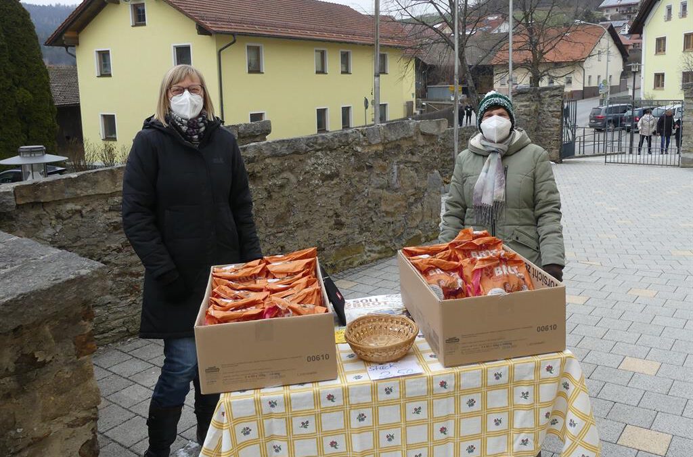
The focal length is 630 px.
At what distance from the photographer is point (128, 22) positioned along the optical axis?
29.6 m

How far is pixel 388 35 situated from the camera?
37.4m

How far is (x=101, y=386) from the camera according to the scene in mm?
4199

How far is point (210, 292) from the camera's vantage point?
8.38ft

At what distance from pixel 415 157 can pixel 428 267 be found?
4979 millimetres

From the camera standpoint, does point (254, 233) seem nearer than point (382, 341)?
No

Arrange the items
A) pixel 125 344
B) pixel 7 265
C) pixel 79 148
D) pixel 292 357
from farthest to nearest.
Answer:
pixel 79 148 > pixel 125 344 > pixel 7 265 > pixel 292 357

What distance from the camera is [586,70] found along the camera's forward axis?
5788cm

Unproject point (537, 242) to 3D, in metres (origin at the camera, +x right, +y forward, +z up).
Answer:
(1.04, 3.45, -0.07)

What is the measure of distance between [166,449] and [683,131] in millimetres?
17251

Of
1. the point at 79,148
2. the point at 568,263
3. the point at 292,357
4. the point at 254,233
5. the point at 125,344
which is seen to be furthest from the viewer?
the point at 79,148

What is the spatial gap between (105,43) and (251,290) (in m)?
31.6

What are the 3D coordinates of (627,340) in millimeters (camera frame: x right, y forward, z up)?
(2171, 4906, -869)

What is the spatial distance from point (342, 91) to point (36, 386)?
33.4 m

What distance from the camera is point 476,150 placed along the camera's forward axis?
3.52 meters

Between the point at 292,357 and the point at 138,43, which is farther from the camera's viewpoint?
the point at 138,43

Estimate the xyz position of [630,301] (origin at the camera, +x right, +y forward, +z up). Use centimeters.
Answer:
(264, 589, -68)

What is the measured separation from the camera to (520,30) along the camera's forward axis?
32.6m

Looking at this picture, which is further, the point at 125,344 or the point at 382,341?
the point at 125,344

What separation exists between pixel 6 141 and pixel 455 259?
21.5 metres

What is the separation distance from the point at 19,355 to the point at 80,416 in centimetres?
45

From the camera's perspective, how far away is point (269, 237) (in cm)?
595

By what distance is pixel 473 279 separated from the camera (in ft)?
8.05
